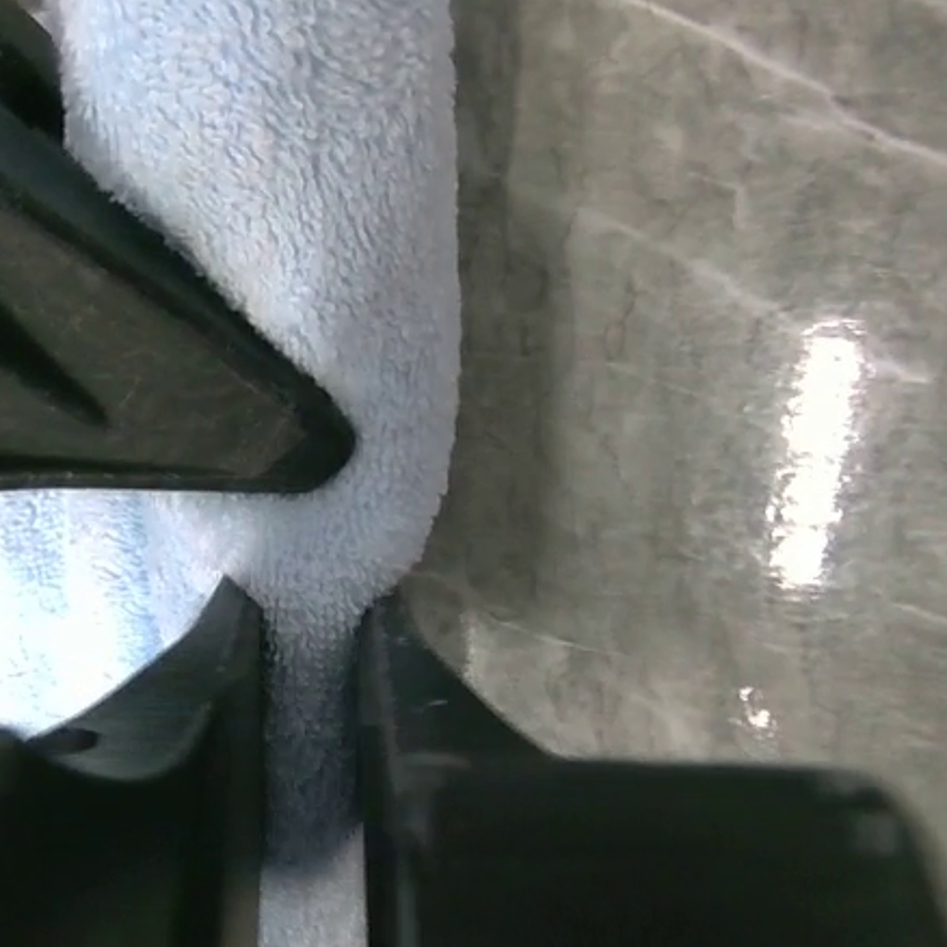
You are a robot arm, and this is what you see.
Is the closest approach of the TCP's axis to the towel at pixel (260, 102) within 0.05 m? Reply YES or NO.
NO
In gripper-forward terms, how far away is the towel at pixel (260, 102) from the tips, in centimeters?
2.5
